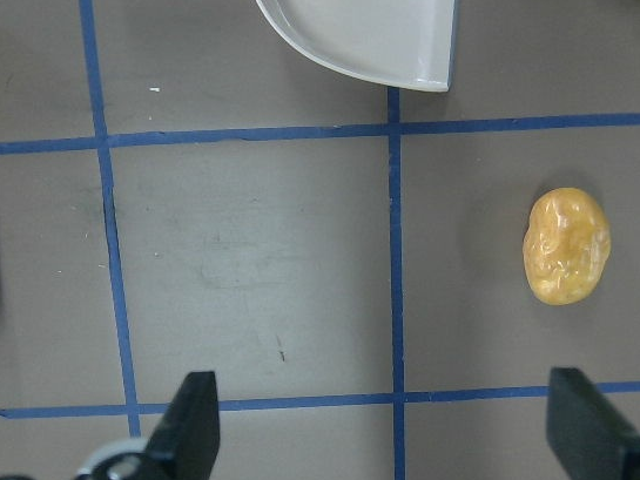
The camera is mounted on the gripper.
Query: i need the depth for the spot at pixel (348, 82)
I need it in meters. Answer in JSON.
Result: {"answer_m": 0.444}
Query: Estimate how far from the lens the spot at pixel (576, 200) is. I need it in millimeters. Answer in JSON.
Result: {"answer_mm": 417}
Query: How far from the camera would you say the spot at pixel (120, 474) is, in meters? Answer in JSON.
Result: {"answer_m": 0.096}
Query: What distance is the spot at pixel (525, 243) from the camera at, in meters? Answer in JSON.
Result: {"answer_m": 0.445}
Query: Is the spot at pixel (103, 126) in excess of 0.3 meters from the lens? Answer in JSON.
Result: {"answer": true}
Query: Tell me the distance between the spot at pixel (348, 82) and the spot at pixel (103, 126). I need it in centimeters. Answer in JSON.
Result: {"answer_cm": 20.2}
